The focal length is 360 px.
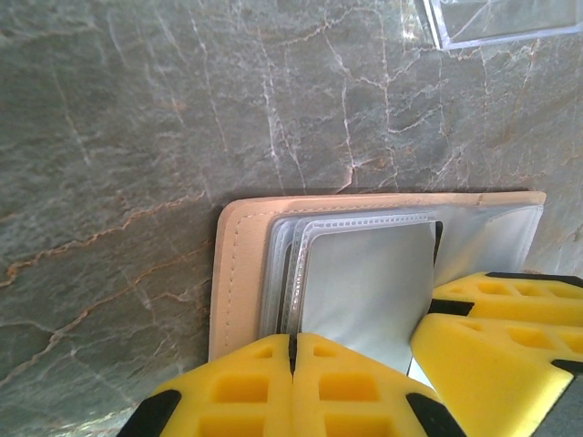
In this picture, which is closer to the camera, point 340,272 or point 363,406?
point 363,406

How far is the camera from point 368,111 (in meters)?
0.09

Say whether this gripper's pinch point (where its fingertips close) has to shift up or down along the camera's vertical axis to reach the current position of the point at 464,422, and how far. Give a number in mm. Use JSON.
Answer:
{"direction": "down", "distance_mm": 23}

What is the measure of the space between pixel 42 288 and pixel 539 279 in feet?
0.53

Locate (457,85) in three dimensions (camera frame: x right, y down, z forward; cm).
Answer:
(5.2, -4.1, 10.9)

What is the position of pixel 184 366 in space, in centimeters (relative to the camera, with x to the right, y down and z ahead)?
(-2.6, 3.7, 8.9)

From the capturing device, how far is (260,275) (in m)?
0.09

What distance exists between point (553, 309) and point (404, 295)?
0.05 m

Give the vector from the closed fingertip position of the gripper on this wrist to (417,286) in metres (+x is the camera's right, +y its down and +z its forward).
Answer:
(0.042, -0.012, 0.026)

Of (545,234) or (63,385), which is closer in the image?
(63,385)

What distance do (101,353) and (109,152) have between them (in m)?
0.04

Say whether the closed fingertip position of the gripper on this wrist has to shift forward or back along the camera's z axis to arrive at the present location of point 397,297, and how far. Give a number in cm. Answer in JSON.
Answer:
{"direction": "forward", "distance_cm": 2.1}

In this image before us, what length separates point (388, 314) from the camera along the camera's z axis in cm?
11.5

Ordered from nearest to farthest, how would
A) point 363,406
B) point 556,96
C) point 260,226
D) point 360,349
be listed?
1. point 363,406
2. point 260,226
3. point 360,349
4. point 556,96

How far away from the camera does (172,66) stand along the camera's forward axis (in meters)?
0.06

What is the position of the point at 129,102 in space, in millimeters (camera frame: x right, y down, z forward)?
(-27, -20, 62)

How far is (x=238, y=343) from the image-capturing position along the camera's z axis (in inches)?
3.56

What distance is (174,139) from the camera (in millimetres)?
69

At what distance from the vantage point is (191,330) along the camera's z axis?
86 mm

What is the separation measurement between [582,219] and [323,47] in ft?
0.74

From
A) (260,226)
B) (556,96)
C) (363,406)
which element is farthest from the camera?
(556,96)

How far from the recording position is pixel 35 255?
0.205ft

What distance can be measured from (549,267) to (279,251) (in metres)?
0.21

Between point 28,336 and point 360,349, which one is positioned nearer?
point 28,336

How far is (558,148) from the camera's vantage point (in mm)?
164

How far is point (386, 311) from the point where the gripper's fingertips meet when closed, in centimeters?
3.7
